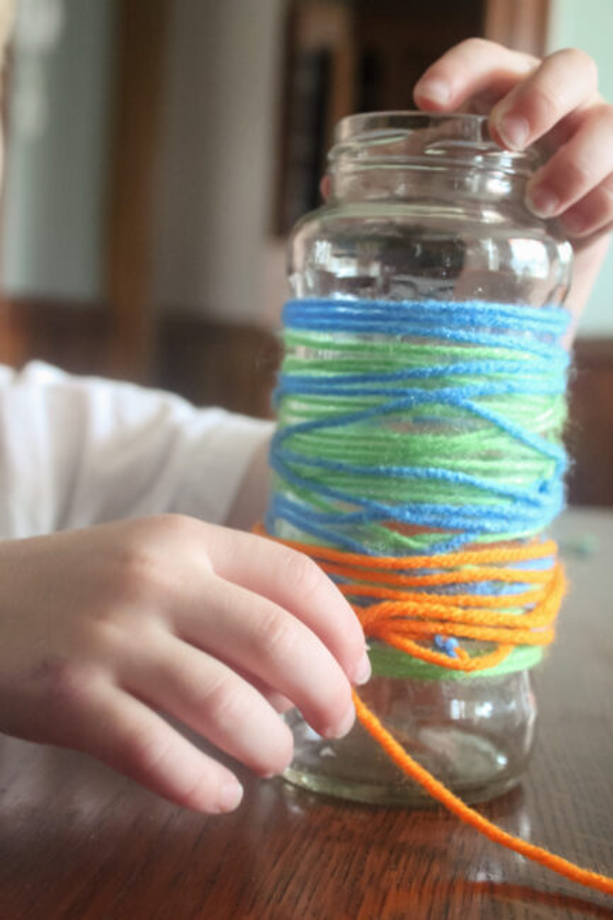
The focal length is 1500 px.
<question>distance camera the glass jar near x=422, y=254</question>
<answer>397 millimeters</answer>
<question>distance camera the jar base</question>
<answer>369 millimeters</answer>
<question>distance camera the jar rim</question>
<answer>395 millimeters</answer>
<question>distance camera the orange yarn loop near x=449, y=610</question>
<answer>367 millimeters</answer>
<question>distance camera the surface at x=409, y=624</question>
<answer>366 millimeters</answer>
